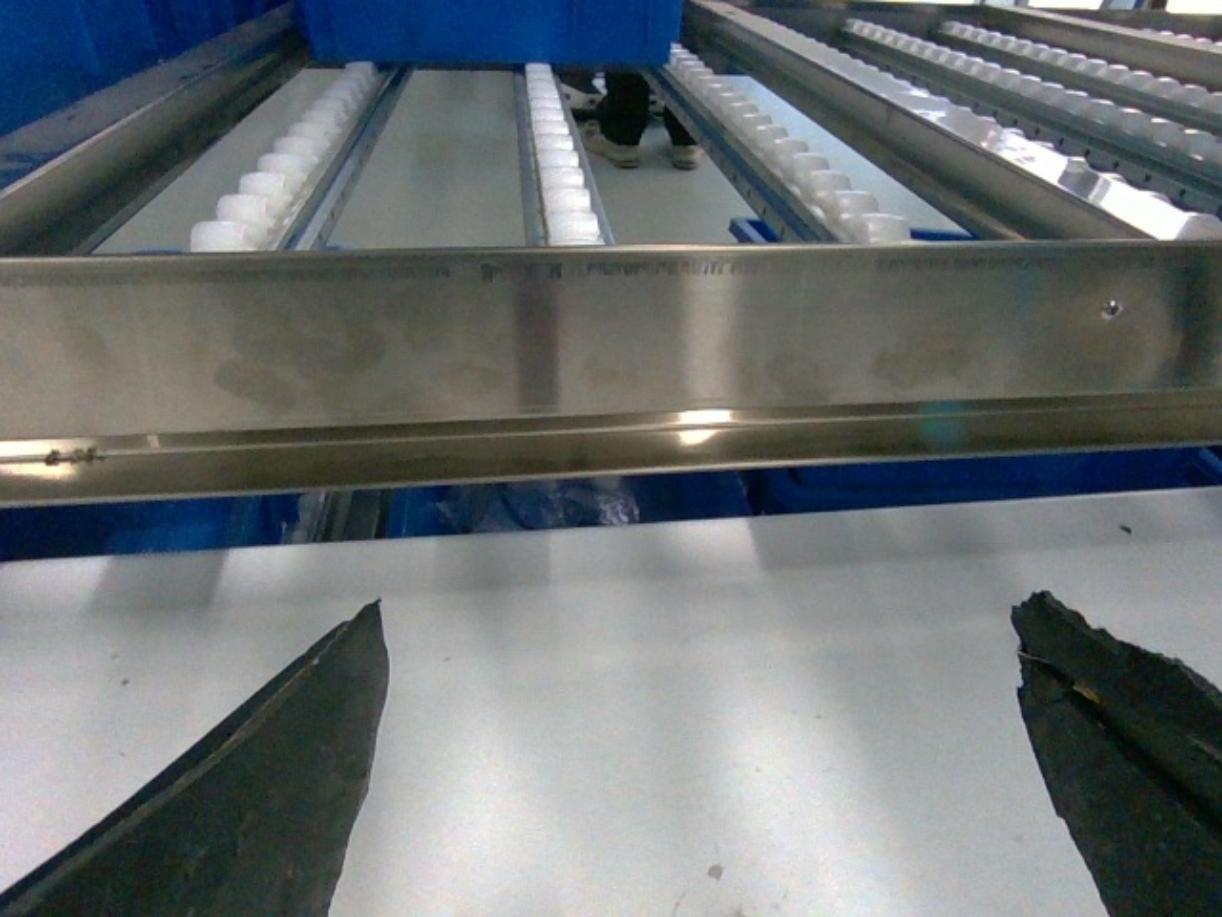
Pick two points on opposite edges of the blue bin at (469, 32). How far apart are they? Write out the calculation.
Actual size ≈ 32.3 cm
Endpoints: (306, 32), (678, 32)
Size in pixels = 678 - 306 = 372 px
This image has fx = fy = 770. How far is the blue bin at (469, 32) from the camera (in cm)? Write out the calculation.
Distance = focal length * actual size / size in pixels = 770 * 32.3 / 372 = 66.9 cm
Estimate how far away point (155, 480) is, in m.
0.284
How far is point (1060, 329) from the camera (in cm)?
29.8
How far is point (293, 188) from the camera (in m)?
0.405
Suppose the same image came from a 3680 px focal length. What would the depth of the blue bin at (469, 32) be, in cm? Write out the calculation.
Distance = focal length * actual size / size in pixels = 3680 * 32.3 / 372 = 319.5 cm
